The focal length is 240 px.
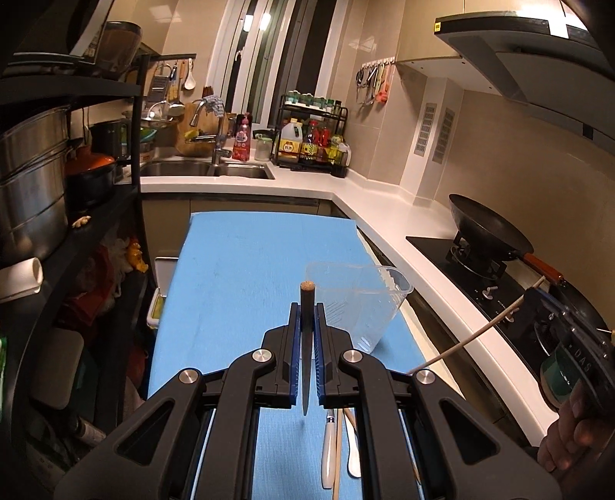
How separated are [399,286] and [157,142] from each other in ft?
4.652

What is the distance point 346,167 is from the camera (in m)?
1.309

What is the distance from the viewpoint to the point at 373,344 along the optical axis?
36.1 cm

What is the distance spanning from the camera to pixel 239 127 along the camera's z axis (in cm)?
118.4

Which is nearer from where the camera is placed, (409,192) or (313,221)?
(313,221)

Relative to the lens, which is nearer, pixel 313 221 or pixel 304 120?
pixel 313 221

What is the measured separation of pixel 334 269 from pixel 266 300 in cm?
18.6

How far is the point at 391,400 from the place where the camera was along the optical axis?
55mm

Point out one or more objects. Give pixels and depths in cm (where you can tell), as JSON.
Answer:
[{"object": "white counter", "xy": [384, 208], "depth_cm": 95.6}, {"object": "white-handled utensil", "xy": [329, 450], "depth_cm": 21.5}, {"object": "bottle rack", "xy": [311, 135], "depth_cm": 124.1}, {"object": "white spoon", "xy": [353, 458]}, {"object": "sink", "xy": [204, 169], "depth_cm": 110.7}, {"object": "dark chopstick", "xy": [306, 346]}]

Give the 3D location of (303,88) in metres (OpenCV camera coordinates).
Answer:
(-0.027, -1.049, 1.277)

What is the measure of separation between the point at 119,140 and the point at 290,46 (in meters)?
1.165

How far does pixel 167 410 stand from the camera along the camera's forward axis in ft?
0.161

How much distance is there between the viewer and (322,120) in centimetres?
129.0

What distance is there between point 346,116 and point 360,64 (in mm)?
378

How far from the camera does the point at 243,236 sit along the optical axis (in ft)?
2.074

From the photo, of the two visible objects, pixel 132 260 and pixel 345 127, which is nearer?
pixel 132 260

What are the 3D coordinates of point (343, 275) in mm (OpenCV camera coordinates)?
(50, 36, 327)

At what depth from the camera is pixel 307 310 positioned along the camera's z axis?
0.111 metres
